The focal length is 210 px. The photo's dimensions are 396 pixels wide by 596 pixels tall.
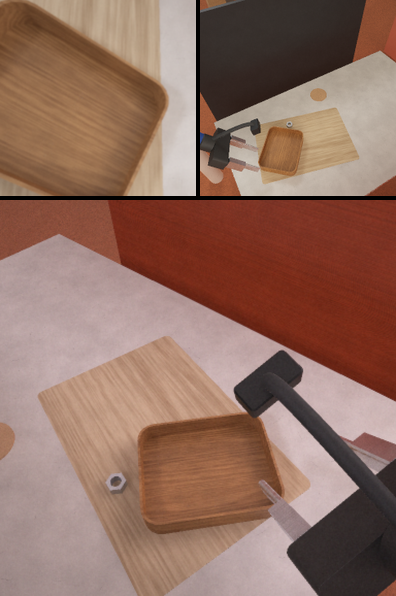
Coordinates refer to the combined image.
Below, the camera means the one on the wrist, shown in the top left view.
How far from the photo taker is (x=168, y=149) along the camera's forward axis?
0.242 metres

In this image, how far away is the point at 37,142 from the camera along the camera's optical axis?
232 mm

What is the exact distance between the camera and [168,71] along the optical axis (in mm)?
281

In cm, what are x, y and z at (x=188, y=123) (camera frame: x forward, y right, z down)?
(25.6, 12.2, 3.3)

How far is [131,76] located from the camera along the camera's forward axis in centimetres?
25.3

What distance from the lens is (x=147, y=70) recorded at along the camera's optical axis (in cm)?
27.8

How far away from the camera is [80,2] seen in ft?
0.991

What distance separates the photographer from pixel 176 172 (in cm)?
23.1

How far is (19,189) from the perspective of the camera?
0.218 meters

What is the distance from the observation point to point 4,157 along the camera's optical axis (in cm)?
22.5
